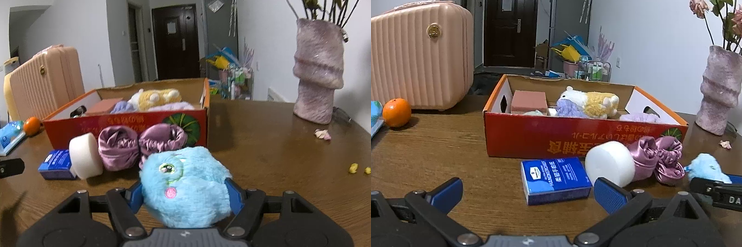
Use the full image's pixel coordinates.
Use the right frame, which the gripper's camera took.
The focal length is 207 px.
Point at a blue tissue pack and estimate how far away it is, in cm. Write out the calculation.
Pixel: (555, 178)
Edges: (522, 183), (586, 174)
Apparent size = sqrt((586 - 522)**2 + (183 - 174)**2) = 65 px
Real size ~ 7.4 cm
Distance = focal length * real size / apparent size = 207 * 7.4 / 65 = 23.6 cm
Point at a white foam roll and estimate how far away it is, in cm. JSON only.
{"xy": [610, 162], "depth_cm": 21.5}
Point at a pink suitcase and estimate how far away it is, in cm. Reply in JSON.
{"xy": [411, 58], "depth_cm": 35.8}
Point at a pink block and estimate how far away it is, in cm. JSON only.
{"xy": [529, 102], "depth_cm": 41.5}
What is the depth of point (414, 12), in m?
0.31
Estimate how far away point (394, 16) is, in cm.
31.2
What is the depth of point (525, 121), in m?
0.26
